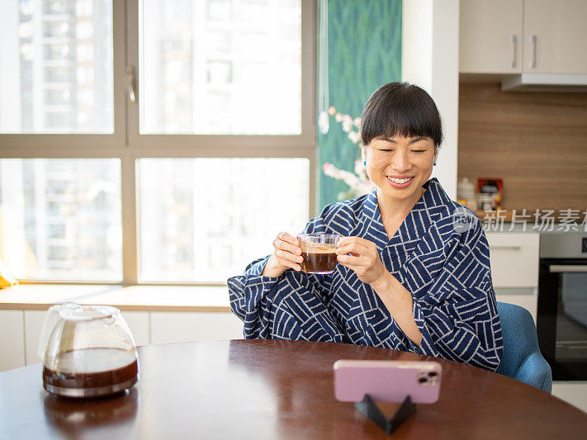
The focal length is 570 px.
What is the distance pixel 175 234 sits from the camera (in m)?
3.31

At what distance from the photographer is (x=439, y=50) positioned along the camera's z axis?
2.65 metres

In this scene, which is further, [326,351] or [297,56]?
[297,56]

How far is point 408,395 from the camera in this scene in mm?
863

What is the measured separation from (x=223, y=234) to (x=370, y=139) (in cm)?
194

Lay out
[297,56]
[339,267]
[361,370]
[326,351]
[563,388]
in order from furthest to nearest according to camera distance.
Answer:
[297,56], [563,388], [339,267], [326,351], [361,370]

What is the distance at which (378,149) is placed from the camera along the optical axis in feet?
4.82

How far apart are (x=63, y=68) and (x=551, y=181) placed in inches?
113

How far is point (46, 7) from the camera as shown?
325 cm

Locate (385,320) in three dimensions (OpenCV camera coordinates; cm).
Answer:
(25, 27, 150)

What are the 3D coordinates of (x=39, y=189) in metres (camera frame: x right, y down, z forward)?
(-1.47, -0.18, 3.31)

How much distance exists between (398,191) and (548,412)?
27.8 inches

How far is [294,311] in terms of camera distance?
1.52 m

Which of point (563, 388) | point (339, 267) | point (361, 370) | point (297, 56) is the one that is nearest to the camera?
point (361, 370)

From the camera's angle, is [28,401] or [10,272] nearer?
[28,401]

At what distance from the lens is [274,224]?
331 centimetres

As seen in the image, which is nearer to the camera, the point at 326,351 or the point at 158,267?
the point at 326,351

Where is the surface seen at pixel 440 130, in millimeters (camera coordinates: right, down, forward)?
(382, -234, 1463)

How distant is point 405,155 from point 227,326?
164 cm

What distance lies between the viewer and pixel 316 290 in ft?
5.21

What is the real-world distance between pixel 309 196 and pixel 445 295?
6.24ft

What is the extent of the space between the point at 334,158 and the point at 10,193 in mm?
1883

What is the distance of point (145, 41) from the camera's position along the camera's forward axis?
10.6ft
